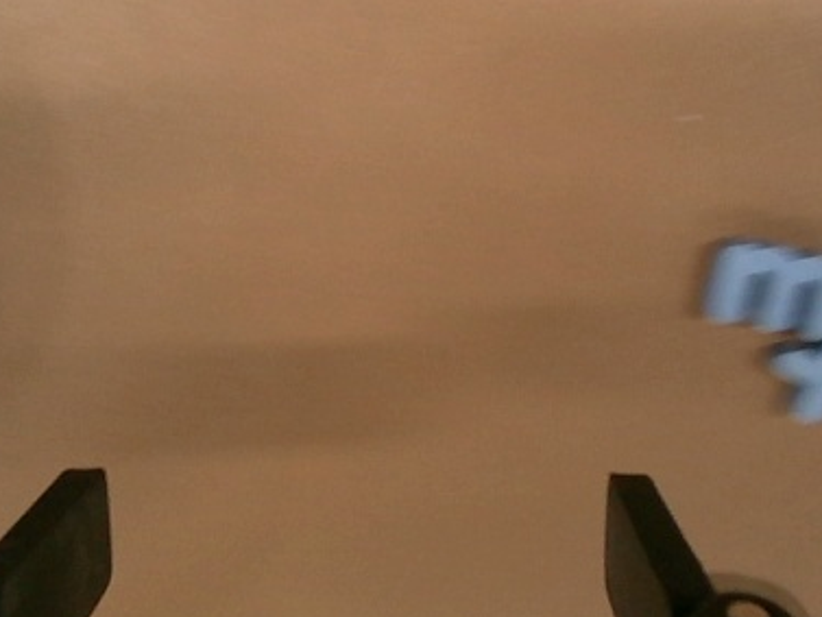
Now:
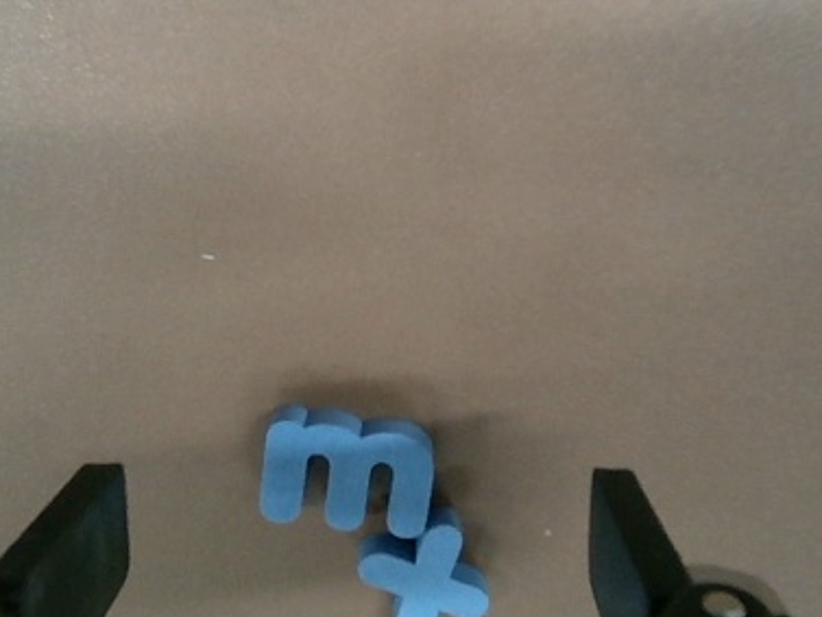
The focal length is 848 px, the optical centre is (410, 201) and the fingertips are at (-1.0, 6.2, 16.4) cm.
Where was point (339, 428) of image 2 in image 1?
[781, 251]
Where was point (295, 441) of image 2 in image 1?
[743, 261]
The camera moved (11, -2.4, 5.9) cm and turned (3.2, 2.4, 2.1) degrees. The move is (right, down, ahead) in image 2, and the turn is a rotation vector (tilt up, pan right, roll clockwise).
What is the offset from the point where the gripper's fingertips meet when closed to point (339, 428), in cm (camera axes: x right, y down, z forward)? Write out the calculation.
In image 1: (781, 251)
Lens distortion: small
Without the rotation = (781, 251) rotated by (-3.2, -2.4, -2.1) degrees = (743, 285)
Shift in x = 743 − 339 = 404 px
Pixels from centre = 743 − 410 = 333 px
Depth = (focal length × move right − pixels from centre × move ahead) ÷ shift = (848 × 11 − 333 × 5.9) ÷ 404 = (9328 − 1964.7) ÷ 404 = 7363.3 ÷ 404 = 18.2 cm
Right of the camera = (x − centre x) × depth ÷ focal length = (339 − 410) × 18.2 ÷ 848 = -1.5 cm
Down from the camera = (y − centre y) × depth ÷ focal length = (428 − 201) × 18.2 ÷ 848 = 4.9 cm
Offset = (right, down, depth) − fingertips = (-1.5, 4.9, 18.2) − (-1.0, 6.2, 16.4) = (-0.5, -1.3, 1.8) cm
Between the fingers? no
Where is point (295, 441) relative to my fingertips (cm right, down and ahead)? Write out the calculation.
In image 1: (743, 261)
Lens distortion: small
Without the rotation = (743, 261) rotated by (-3.2, -2.4, -2.1) degrees = (707, 296)
Shift in x = 707 − 295 = 412 px
Pixels from centre = 707 − 410 = 297 px
Depth = (focal length × move right − pixels from centre × move ahead) ÷ shift = (848 × 11 − 297 × 5.9) ÷ 412 = (9328 − 1752.3) ÷ 412 = 7575.7 ÷ 412 = 18.4 cm
Right of the camera = (x − centre x) × depth ÷ focal length = (295 − 410) × 18.4 ÷ 848 = -2.5 cm
Down from the camera = (y − centre y) × depth ÷ focal length = (441 − 201) × 18.4 ÷ 848 = 5.2 cm
Offset = (right, down, depth) − fingertips = (-2.5, 5.2, 18.4) − (-1.0, 6.2, 16.4) = (-1.5, -1.0, 2.0) cm
Between the fingers? no
